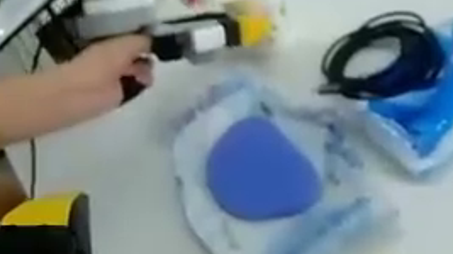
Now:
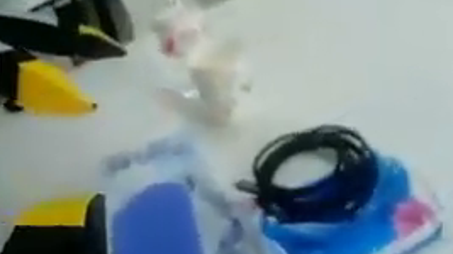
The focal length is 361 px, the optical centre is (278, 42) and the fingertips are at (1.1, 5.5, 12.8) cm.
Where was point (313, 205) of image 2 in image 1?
[397, 83]
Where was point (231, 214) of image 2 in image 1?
[322, 121]
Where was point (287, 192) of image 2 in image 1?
[366, 80]
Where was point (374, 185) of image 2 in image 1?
[441, 51]
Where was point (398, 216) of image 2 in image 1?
out of view
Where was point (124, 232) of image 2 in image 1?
[221, 180]
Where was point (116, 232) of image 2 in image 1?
[210, 183]
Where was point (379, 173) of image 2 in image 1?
[440, 41]
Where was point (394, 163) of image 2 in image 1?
out of view
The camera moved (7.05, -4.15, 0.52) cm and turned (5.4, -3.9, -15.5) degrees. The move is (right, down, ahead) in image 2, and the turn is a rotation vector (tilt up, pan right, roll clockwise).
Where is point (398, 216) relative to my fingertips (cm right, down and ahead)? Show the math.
Same point in image 1: out of view, so can't triangulate
Estimated depth ≈ 23.7 cm
Right of the camera ≈ 9.0 cm
Down from the camera ≈ 13.1 cm
Offset = (right, down, depth) − fingertips = (9.0, 13.1, 23.7) − (1.1, 5.5, 12.8) = (7.9, 7.6, 10.9) cm
Would closing now pinch that exact spot? no
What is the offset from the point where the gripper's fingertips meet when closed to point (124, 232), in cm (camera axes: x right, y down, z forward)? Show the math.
Same point in image 1: (221, 180)
Lens distortion: too large to triangulate
Estimated depth ≈ 24.7 cm
Right of the camera ≈ -12.7 cm
Down from the camera ≈ 15.7 cm
Offset = (right, down, depth) − fingertips = (-12.7, 15.7, 24.7) − (1.1, 5.5, 12.8) = (-13.8, 10.2, 11.9) cm
Would closing now pinch that exact spot? no
